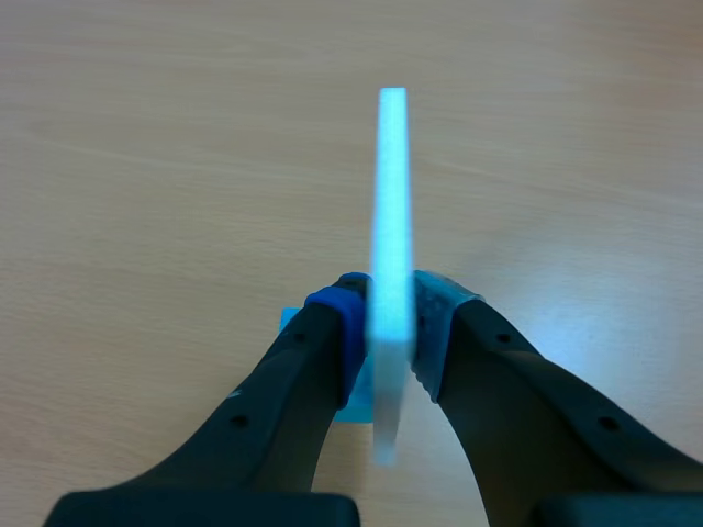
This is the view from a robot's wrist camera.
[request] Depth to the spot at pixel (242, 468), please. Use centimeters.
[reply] 7.1
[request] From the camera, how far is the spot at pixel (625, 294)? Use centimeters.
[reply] 18.4
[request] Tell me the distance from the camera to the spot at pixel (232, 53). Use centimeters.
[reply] 25.4
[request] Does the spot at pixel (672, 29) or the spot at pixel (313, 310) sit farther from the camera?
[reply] spot at pixel (672, 29)
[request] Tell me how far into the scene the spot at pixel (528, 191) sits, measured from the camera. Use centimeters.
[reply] 21.2
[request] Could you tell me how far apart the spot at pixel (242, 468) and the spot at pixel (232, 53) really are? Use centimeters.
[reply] 25.0
